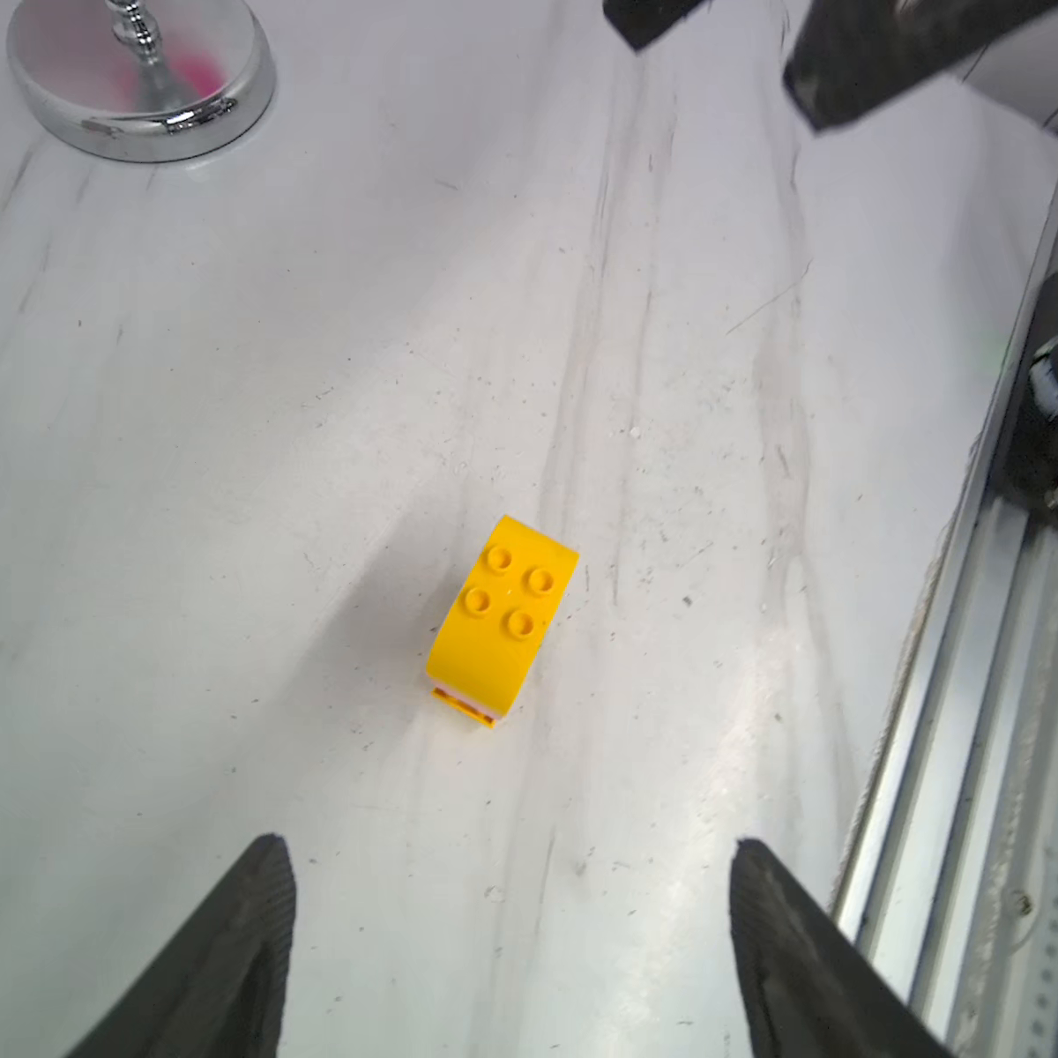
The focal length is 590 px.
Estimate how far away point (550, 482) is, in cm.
32.5
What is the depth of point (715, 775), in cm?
28.5
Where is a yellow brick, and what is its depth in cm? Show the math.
Position in the image: (505, 604)
Edges: (456, 708), (539, 533)
Span in pixels = sqrt((539 - 456)^2 + (708 - 533)^2) = 194 px
Real span: about 6.3 cm
Distance from the camera = focal length * real span / span in pixels = 590 * 6.3 / 194 = 19.2 cm
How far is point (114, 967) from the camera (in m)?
0.229
